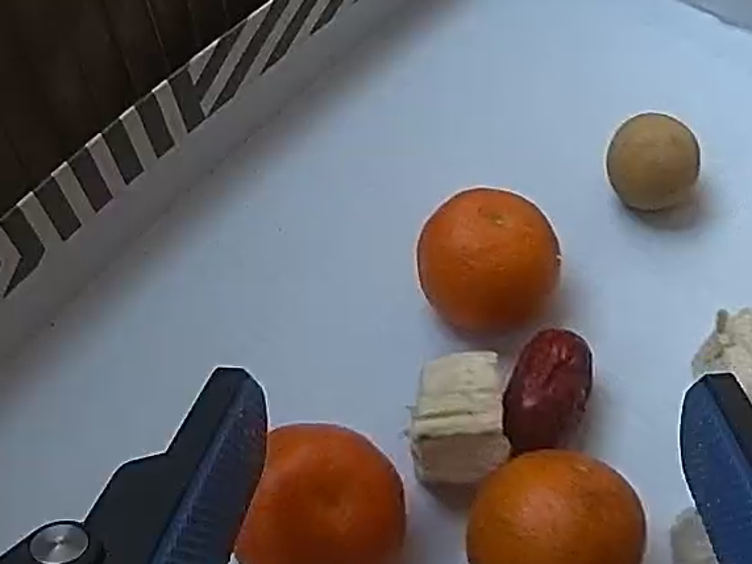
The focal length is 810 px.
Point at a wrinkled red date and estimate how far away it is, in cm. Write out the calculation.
Position in the image: (549, 382)
Opposite edges: (508, 379), (585, 406)
Size in pixels = sqrt((585 - 508)^2 + (406 - 379)^2) = 82 px
Actual size: about 1.7 cm
Distance = focal length * actual size / size in pixels = 810 * 1.7 / 82 = 16.8 cm
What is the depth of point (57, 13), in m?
0.288
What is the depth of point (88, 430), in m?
0.168
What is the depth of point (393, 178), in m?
0.217
